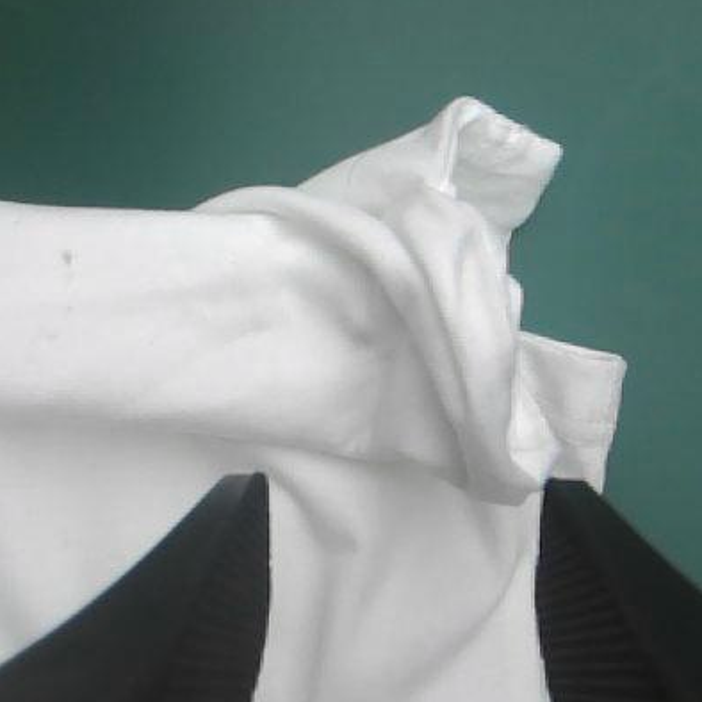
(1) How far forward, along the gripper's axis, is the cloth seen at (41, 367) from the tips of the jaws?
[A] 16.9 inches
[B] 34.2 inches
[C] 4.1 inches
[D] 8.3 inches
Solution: C
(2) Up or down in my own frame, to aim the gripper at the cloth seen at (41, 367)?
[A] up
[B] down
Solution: B
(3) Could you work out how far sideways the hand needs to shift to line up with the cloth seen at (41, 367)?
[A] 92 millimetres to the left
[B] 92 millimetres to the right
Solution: A
